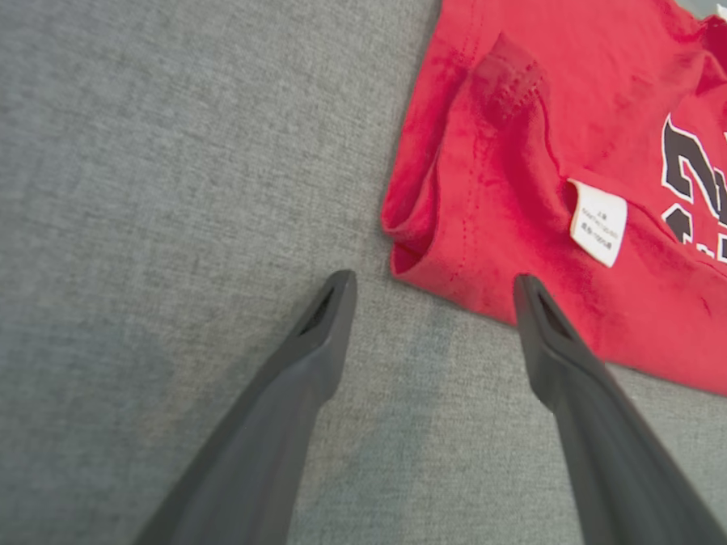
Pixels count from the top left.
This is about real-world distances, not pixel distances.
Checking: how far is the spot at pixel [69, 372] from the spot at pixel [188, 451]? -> 3 cm
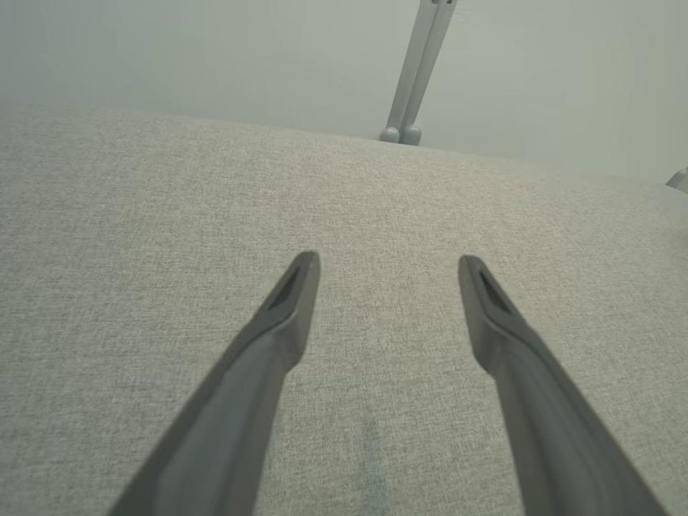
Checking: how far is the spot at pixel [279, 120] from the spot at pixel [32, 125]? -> 41 cm
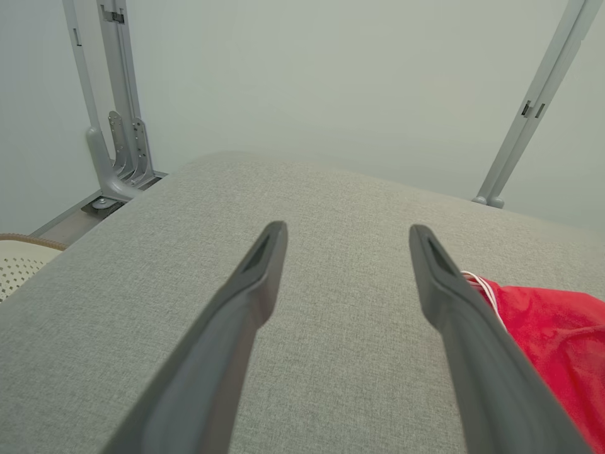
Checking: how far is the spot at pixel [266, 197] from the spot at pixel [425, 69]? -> 50 cm
